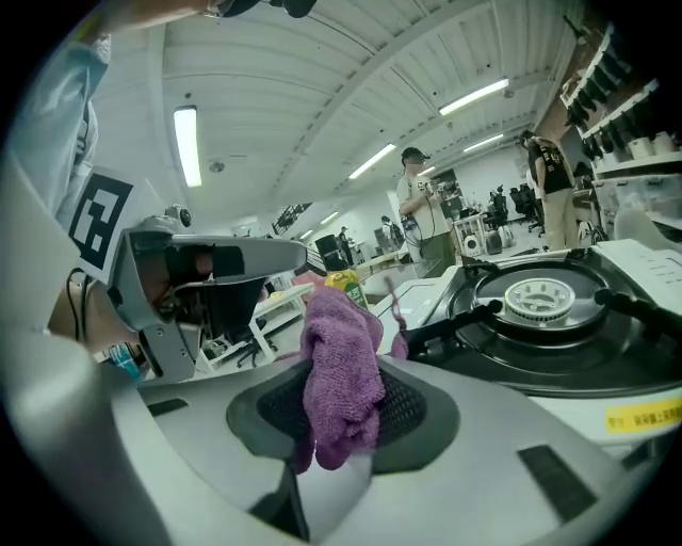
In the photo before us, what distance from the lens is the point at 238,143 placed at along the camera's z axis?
1691 millimetres

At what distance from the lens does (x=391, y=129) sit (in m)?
2.563

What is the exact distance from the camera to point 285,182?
303.3 cm

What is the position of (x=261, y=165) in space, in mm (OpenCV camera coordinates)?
(-1517, -1966, 2450)

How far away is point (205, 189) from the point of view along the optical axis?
220.1cm

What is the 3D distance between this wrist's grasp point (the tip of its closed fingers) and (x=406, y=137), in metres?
4.403

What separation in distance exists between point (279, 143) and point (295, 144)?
0.301 meters

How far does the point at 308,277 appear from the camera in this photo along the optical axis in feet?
12.423

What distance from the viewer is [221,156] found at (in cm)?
174.2

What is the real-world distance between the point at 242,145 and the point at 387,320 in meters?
2.924

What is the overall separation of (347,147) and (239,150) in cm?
211.5

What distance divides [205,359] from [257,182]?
3482 millimetres

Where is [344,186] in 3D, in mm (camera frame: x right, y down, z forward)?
(23, -2728, 4707)

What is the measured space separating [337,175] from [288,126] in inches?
92.05

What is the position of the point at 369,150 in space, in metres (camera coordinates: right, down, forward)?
(0.594, -2.866, 3.233)

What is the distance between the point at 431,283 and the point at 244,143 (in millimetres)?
2893

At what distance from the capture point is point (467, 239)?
113.82 inches

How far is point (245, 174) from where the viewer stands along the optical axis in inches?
96.89

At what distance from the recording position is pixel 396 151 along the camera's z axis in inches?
132.02
